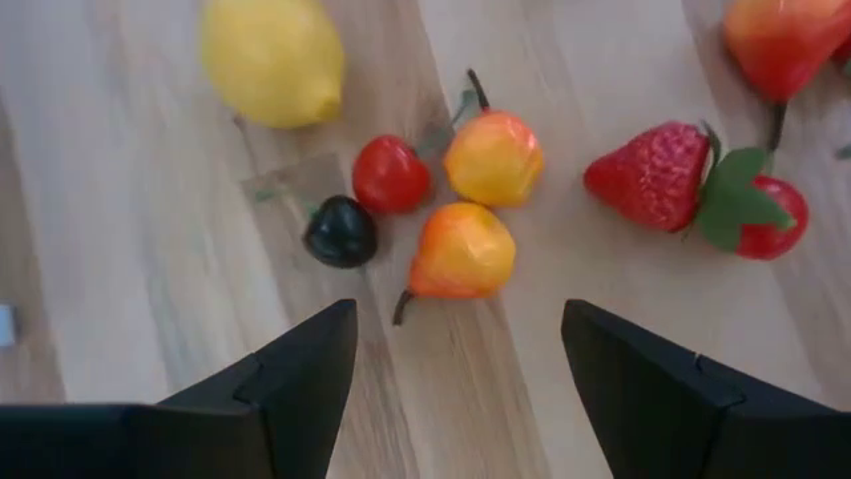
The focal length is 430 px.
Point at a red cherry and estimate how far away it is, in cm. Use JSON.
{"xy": [388, 174], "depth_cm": 13.8}
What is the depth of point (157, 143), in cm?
16.9
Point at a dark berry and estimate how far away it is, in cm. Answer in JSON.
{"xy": [342, 232], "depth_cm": 13.9}
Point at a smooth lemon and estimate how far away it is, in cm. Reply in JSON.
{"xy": [273, 60], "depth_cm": 12.6}
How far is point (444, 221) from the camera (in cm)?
13.2
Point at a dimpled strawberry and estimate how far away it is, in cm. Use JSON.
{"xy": [652, 176], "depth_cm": 12.4}
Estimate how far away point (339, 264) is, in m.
0.144
